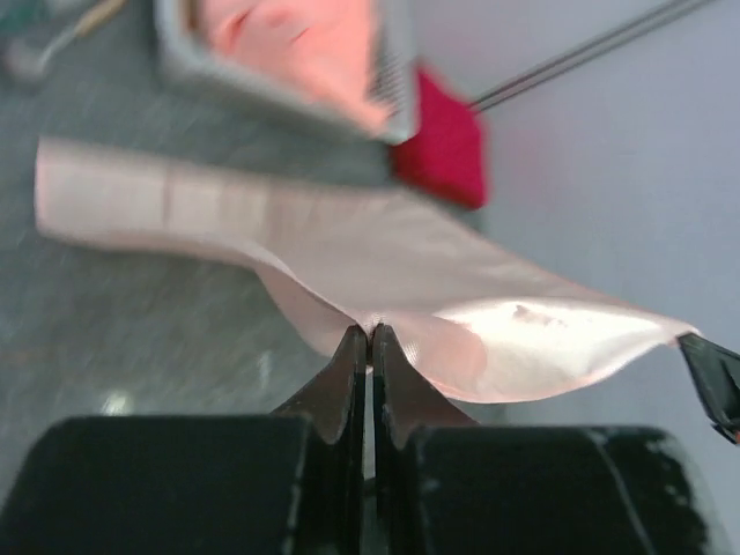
Seen from the camera, pixel [490, 64] lies further off than pixel [683, 207] by about 14.7 centimeters.
The straight-line distance between pixel [564, 88] and pixel [643, 296] is 43.4 centimeters.
Between pixel [564, 88] and pixel [419, 113], the more distant from the lens is pixel [564, 88].
Pixel [643, 296] has a depth from the camera of 76.0 centimeters.
